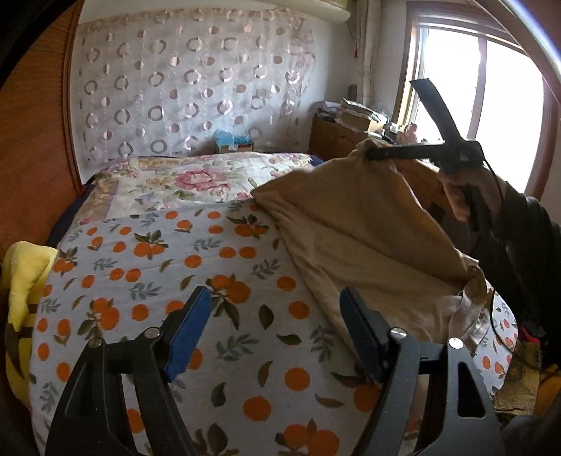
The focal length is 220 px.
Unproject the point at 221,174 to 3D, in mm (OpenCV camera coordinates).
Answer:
(-279, -316, 1074)

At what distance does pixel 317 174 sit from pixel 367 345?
0.262 meters

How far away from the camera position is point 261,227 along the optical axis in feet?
0.962

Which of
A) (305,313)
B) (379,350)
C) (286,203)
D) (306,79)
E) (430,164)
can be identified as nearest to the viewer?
(379,350)

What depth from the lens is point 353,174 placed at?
10.87 inches

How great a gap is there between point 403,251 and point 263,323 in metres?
0.202

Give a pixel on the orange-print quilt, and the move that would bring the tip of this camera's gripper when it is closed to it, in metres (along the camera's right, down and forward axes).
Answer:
(151,281), offset (-0.129, 0.012, 0.065)

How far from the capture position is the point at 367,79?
1.585m

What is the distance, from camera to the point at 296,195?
31.6cm

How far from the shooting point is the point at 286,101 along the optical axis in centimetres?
180.5

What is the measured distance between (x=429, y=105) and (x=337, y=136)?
1871mm

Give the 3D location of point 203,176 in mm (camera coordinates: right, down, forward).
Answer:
(-366, -302, 1038)

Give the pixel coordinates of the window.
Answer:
(491,105)

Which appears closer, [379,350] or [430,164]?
[379,350]

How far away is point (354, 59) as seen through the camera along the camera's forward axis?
5.289 ft

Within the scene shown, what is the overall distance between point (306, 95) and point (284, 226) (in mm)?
2123

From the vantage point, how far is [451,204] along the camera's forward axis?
21.5cm

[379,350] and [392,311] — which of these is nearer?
[379,350]

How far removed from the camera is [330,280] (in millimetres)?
225
